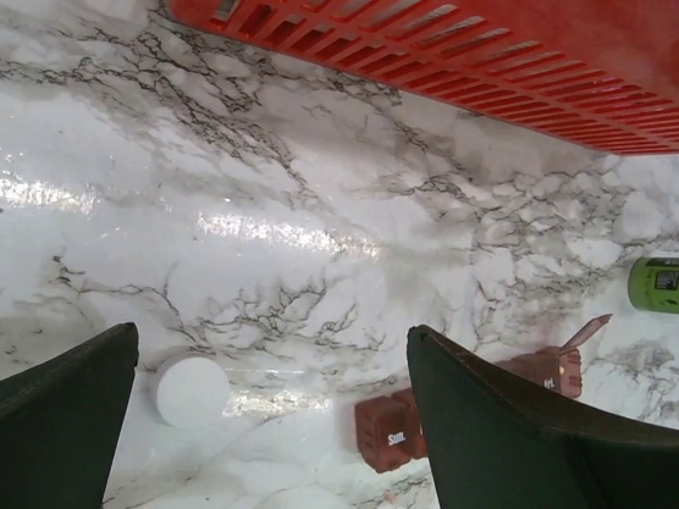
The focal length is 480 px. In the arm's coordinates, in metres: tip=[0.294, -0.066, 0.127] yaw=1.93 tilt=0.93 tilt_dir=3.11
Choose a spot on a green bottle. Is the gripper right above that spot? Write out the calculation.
Green bottle: pixel (652, 285)
Going straight down, the gripper lands at: (180, 301)
Offset right in the image ≈ 0.407 m
Offset up in the image ≈ -0.003 m
Image right, in the arm's axes = (cos(yaw), sin(yaw)) = (cos(1.93), sin(1.93)) = (-0.352, 0.936)
Image up, in the arm's axes = (-sin(yaw), cos(yaw)) = (-0.936, -0.352)
Move = offset right × image right + offset up × image up = 0.407 × (-0.352, 0.936) + (-0.003) × (-0.936, -0.352) = (-0.140, 0.382) m
Goal = tip + move = (0.294, -0.066) + (-0.140, 0.382) = (0.154, 0.316) m
Distance to move = √((-0.140)² + 0.382²) = 0.407 m
Lined up (within 0.02 m)? 0.407 ≥ 0.02, so no
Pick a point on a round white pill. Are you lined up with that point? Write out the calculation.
Round white pill: pixel (192, 392)
Going straight down, the gripper lands at: (180, 301)
Offset right in the image ≈ 0.003 m
Offset up in the image ≈ -0.047 m
Image right, in the arm's axes = (cos(yaw), sin(yaw)) = (cos(1.93), sin(1.93)) = (-0.352, 0.936)
Image up, in the arm's axes = (-sin(yaw), cos(yaw)) = (-0.936, -0.352)
Move = offset right × image right + offset up × image up = 0.003 × (-0.352, 0.936) + (-0.047) × (-0.936, -0.352) = (0.043, 0.019) m
Goal = tip + move = (0.294, -0.066) + (0.043, 0.019) = (0.337, -0.047) m
Distance to move = √(0.043² + 0.019²) = 0.047 m
Lined up (within 0.02 m)? 0.047 ≥ 0.02, so no
